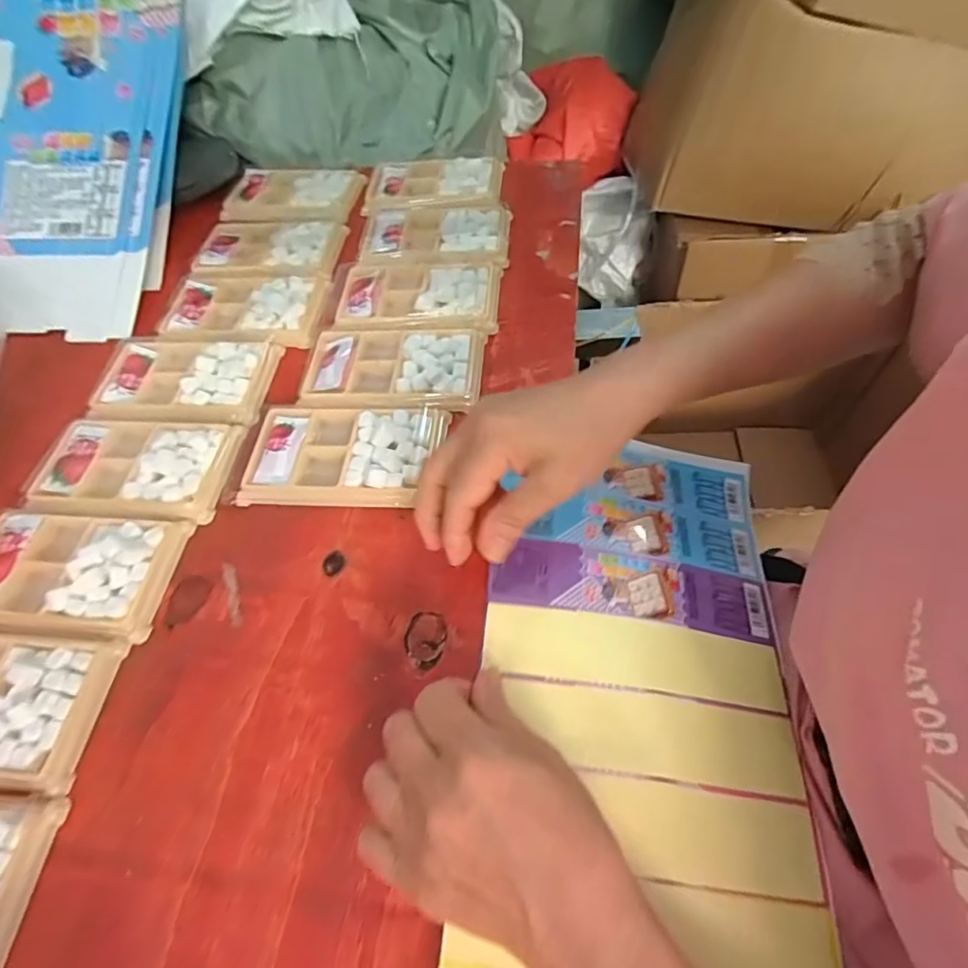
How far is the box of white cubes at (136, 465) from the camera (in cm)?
37.5
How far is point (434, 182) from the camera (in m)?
0.510
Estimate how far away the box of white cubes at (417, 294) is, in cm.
44.1
